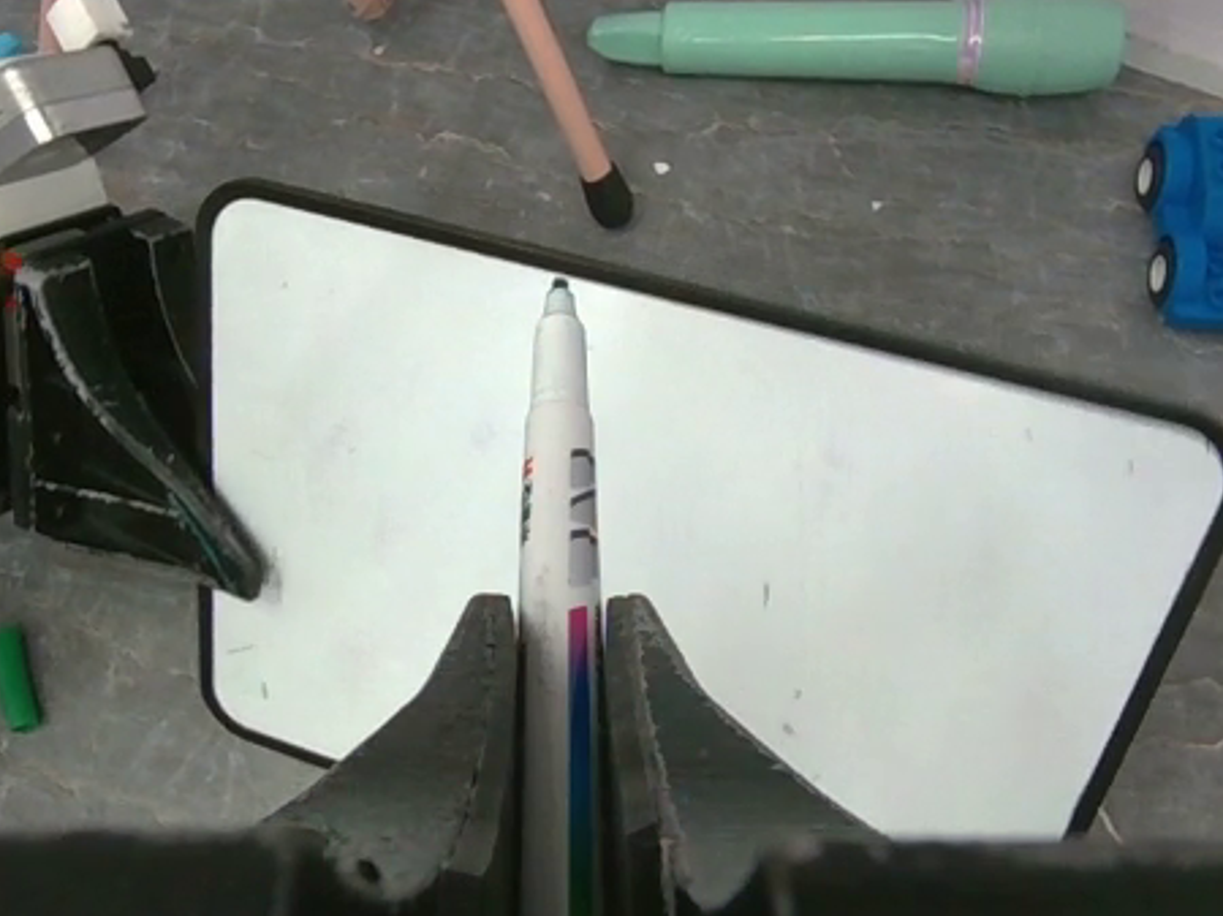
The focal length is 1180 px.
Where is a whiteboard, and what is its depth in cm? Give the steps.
Pixel: (911, 534)
Edges: (209, 451), (1158, 679)
Apparent size = √((1158 - 209)² + (679 - 451)²) = 976 px
Physical size ≈ 29.3 cm
Distance = focal length × physical size / apparent size = 1180 × 29.3 / 976 = 35.4 cm
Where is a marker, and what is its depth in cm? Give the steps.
Pixel: (1015, 44)
Edges: (591, 43), (1123, 43)
Apparent size = 1123 - 591 = 532 px
Physical size ≈ 23.3 cm
Distance = focal length × physical size / apparent size = 1180 × 23.3 / 532 = 51.7 cm
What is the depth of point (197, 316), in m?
0.363
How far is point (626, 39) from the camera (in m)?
0.541
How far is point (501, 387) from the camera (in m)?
0.345
